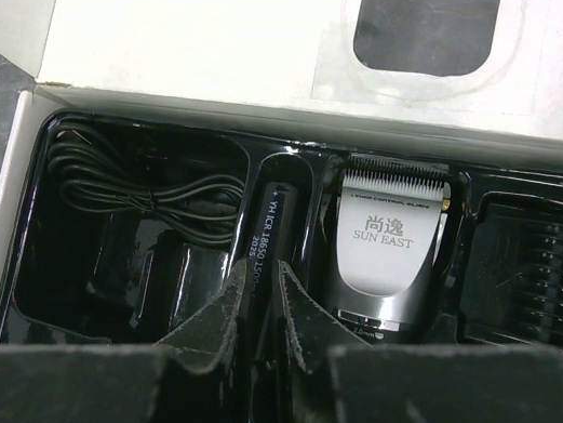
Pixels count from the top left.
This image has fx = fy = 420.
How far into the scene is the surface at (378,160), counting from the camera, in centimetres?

Around 16.1cm.

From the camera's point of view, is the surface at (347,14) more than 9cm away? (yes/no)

Yes.

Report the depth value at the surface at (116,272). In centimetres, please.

Around 22.2cm.

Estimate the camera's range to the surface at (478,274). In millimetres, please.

Around 145mm.

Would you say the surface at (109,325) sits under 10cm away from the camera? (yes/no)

No.

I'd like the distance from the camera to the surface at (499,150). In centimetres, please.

Around 14.1cm.

